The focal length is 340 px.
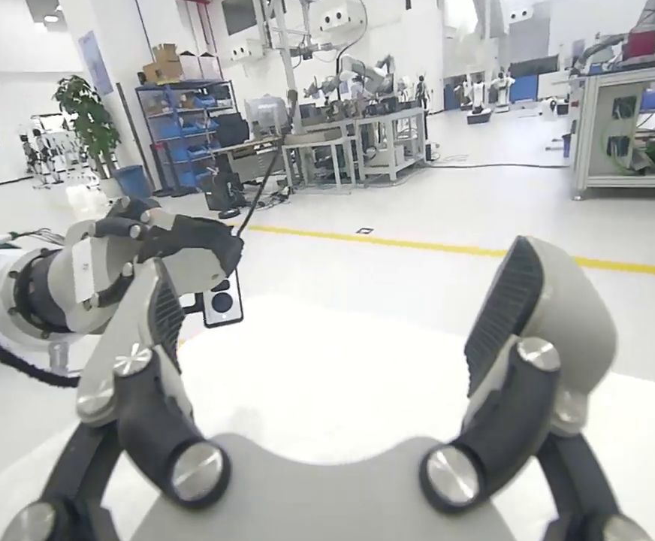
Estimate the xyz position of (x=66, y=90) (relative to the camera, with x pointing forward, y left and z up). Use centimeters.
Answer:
(446.8, 368.5, 256.0)

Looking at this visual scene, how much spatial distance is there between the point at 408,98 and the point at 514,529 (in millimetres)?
4490

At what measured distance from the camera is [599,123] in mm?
2387

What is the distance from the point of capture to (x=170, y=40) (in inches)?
180.06

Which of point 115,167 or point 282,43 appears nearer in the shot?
point 282,43

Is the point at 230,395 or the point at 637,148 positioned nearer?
the point at 230,395

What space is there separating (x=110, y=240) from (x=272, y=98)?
454.9 cm

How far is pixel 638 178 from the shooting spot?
2.370 metres

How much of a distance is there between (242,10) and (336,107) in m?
3.619

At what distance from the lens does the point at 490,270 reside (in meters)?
1.999

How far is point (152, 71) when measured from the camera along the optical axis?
4.339m

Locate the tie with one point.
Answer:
[258,195]

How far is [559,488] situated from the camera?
0.070 meters

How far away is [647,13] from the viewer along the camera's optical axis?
2.221 meters

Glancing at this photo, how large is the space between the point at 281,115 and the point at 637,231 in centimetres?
372.4

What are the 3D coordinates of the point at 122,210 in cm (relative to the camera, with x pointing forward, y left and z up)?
(20.0, 12.5, 3.8)

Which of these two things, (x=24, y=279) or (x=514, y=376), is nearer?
(x=514, y=376)

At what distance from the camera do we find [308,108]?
4.077 metres
